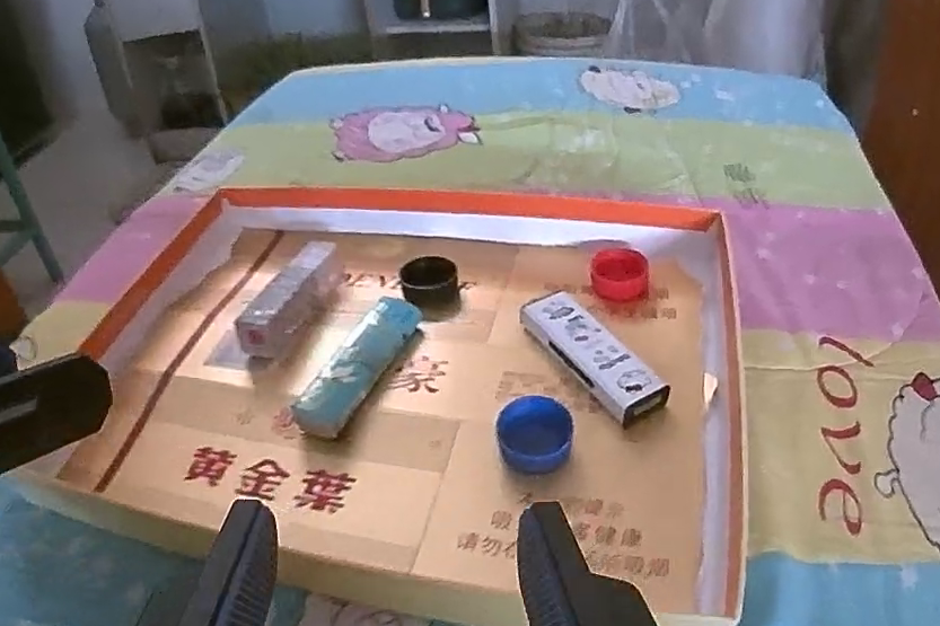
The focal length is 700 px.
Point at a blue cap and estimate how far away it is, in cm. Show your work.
Position in the image: (535, 432)
Endpoints: (495, 435), (573, 435)
Span in pixels = 573 - 495 = 78 px
Actual span ~ 3.1 cm
Distance from the camera = focal length * actual span / span in pixels = 700 * 3.1 / 78 = 27.8 cm
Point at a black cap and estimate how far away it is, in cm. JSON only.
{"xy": [430, 280], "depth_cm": 36.2}
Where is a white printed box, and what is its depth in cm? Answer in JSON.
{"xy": [594, 359], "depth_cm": 29.1}
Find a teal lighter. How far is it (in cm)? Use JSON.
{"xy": [357, 364], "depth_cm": 30.7}
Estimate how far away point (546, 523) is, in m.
0.110
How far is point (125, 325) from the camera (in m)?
0.352
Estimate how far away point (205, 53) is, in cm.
193.0
